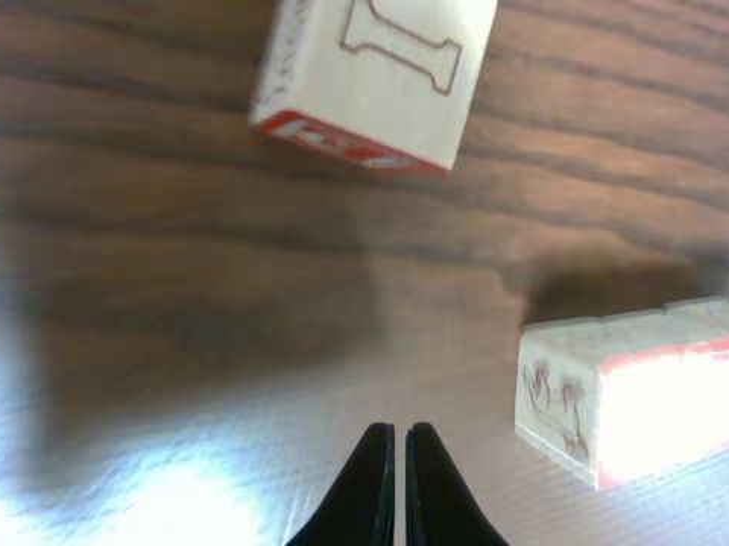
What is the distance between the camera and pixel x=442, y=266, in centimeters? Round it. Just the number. 12
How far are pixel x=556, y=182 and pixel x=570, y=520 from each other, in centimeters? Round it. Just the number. 11
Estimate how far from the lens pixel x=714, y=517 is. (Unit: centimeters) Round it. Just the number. 19
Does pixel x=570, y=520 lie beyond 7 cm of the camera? yes
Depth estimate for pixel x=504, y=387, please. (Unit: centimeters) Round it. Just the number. 13
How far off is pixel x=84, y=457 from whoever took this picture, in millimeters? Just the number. 97
